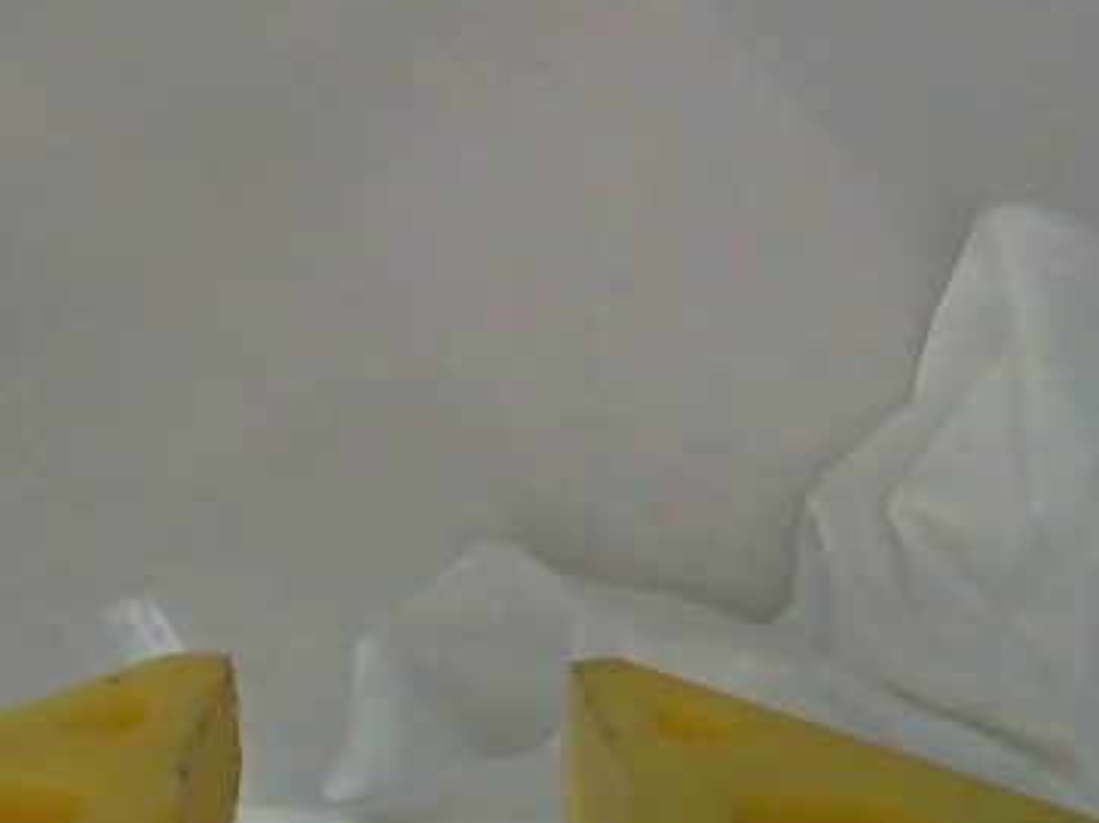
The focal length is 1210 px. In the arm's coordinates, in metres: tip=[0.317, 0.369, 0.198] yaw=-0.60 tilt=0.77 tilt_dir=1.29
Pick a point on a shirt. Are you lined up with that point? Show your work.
Shirt: at (488, 686)
Going straight down, the gripper lands at: (624, 640)
Gap right in the picture ≈ -0.024 m
Gap up in the picture ≈ -0.008 m
Picture right, in the arm's axes = (cos(yaw), sin(yaw)) = (cos(-0.60), sin(-0.60)) = (0.825, -0.565)
Picture up, in the arm's axes = (-sin(yaw), cos(yaw)) = (0.565, 0.825)
Move = gap right × picture right + gap up × picture up = -0.024 × (0.825, -0.565) + (-0.008) × (0.565, 0.825) = (-0.024, 0.007) m
New position = tip + move = (0.317, 0.369) + (-0.024, 0.007) = (0.293, 0.376) m
Distance to move = √((-0.024)² + 0.007²) = 0.025 m
Lined up (within 0.02 m)? 0.025 ≥ 0.02, so no
